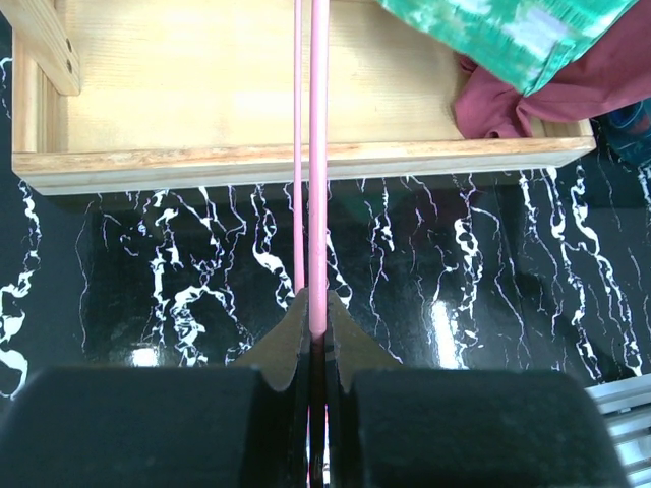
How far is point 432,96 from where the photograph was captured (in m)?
0.46

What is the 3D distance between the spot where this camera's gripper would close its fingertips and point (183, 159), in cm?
23.8

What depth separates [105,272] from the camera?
344mm

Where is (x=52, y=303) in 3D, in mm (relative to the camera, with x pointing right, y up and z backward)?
(-231, -47, -329)

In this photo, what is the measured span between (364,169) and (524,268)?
21.8cm

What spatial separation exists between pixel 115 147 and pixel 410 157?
0.915 feet

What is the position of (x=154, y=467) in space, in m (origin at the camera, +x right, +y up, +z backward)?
(-0.014, -0.018, -0.033)

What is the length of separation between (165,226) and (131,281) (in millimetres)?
57

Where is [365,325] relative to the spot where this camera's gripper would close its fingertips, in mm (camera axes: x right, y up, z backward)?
(12, -1, 45)

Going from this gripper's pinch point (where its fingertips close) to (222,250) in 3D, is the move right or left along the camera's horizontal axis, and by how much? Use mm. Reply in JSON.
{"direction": "left", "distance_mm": 97}

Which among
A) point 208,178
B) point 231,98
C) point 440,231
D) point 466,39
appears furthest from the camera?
point 440,231

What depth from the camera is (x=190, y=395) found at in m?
0.04

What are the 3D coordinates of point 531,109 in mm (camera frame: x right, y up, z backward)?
(224, 152, -431)

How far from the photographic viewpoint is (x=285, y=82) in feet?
1.38

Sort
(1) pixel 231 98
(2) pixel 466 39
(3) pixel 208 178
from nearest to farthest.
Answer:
(2) pixel 466 39, (3) pixel 208 178, (1) pixel 231 98

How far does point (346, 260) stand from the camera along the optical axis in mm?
400

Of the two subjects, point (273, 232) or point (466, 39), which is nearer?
point (466, 39)

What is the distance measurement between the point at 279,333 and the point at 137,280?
0.30 m

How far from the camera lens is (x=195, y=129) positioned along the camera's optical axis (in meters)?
0.39

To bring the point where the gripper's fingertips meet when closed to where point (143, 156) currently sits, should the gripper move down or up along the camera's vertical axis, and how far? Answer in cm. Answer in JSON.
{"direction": "up", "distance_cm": 9.5}

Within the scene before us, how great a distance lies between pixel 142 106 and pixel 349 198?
221 mm

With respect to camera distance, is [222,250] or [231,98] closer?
[222,250]

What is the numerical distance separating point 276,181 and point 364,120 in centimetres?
12.4

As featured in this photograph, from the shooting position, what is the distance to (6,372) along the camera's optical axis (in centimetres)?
3.4

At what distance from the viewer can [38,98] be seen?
0.32m

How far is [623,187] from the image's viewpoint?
512 millimetres

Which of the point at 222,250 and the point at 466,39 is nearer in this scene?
the point at 466,39
